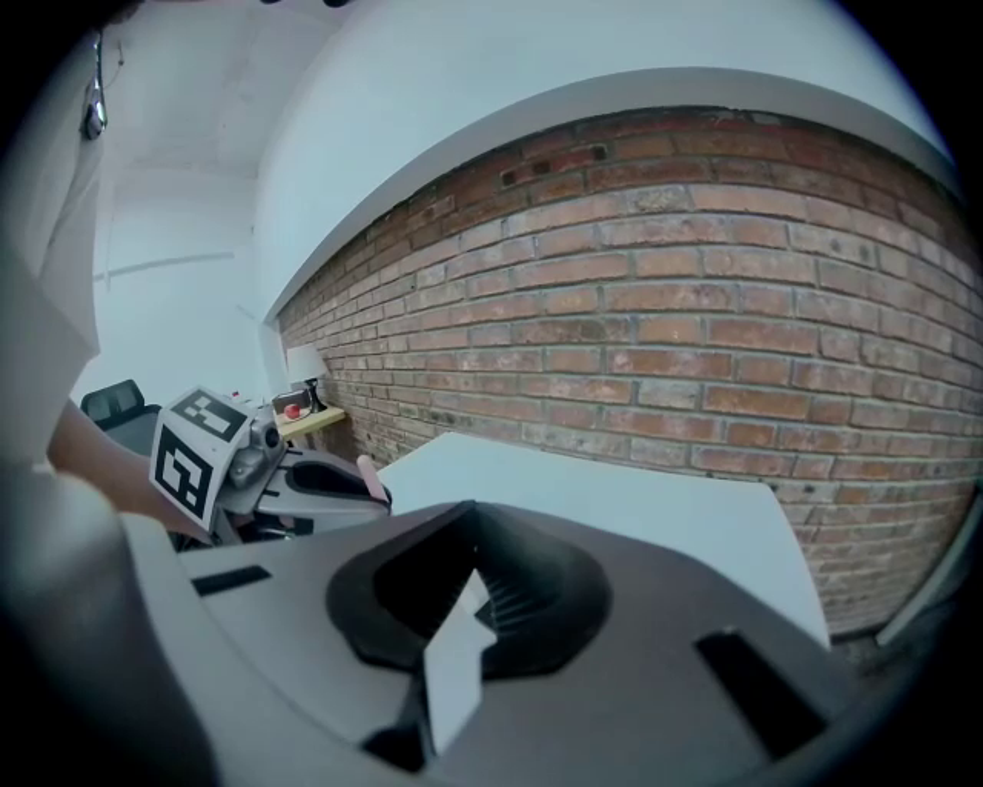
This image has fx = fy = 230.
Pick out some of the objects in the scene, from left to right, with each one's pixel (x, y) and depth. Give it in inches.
- white table lamp: [304, 361]; 37.4 in
- small wooden table: [309, 423]; 35.3 in

